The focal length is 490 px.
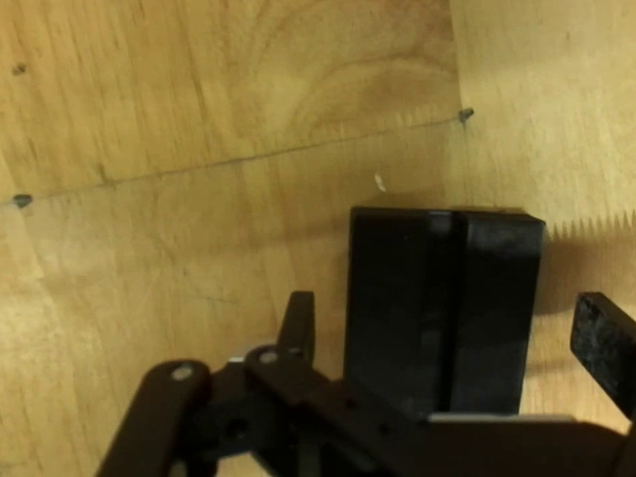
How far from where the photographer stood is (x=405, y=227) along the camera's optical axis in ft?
0.51

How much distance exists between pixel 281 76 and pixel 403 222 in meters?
0.06

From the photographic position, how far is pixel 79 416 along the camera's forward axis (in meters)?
0.19

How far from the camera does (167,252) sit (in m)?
0.17

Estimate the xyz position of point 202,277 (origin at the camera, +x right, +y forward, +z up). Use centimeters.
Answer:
(-4.1, 17.6, -1.4)

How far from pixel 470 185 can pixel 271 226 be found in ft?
0.23

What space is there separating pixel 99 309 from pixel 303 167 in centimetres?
8.9

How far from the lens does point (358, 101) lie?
0.534 feet

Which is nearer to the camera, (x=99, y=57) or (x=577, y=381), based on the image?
(x=99, y=57)

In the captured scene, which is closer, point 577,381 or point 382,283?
point 382,283

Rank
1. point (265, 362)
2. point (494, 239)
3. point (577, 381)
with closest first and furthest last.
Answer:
1. point (265, 362)
2. point (494, 239)
3. point (577, 381)

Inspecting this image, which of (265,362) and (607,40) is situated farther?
(607,40)

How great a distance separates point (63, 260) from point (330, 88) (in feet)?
0.36

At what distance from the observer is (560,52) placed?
0.16m

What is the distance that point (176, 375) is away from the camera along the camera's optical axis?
10.7 centimetres

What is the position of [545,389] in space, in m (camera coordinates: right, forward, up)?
(0.089, 0.183, -0.059)

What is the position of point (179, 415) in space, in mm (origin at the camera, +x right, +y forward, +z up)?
(-27, 96, -34)

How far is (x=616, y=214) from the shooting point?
167 mm

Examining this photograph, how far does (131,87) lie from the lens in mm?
163

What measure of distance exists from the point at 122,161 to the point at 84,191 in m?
0.02

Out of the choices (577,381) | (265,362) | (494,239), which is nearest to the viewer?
(265,362)

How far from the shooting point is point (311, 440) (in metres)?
0.09

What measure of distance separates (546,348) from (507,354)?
0.104ft
